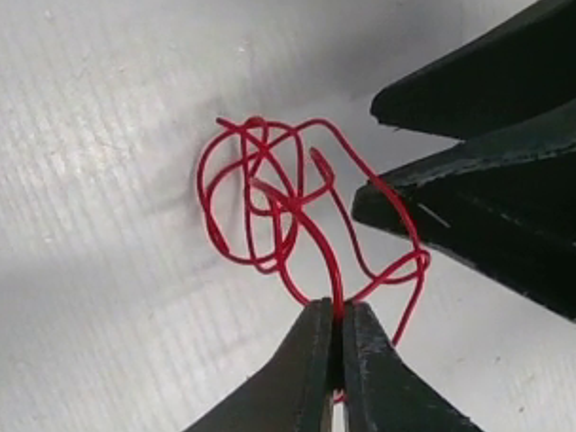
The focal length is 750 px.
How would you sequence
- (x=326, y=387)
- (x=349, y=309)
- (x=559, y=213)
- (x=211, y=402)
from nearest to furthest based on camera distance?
(x=326, y=387), (x=349, y=309), (x=559, y=213), (x=211, y=402)

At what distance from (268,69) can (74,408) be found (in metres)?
0.13

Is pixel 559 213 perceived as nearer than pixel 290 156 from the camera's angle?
Yes

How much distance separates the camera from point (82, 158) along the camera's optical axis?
0.757 feet

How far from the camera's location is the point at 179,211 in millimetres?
246

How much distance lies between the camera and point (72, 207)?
0.755 ft

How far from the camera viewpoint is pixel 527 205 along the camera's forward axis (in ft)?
0.67

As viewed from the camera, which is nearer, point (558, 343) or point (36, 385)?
point (36, 385)

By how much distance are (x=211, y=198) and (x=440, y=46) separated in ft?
0.38

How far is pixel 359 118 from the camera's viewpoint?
27.7 cm

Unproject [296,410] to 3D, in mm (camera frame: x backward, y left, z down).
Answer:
(-90, -1, 24)

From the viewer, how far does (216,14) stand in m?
0.25

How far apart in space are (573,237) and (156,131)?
5.18 inches

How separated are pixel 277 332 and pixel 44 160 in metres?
0.10

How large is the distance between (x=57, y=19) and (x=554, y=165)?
149 mm

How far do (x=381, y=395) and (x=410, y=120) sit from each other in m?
0.18

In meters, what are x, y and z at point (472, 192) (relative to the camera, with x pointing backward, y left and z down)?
(-0.206, -0.052, -0.007)

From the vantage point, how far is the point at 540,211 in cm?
20.3

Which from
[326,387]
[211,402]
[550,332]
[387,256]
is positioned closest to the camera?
[326,387]

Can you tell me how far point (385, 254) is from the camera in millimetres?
286

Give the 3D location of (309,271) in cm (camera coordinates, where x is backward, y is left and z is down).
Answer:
(-27.1, -0.8, 2.0)

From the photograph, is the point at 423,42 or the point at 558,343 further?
the point at 558,343

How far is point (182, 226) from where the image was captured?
24.7 centimetres
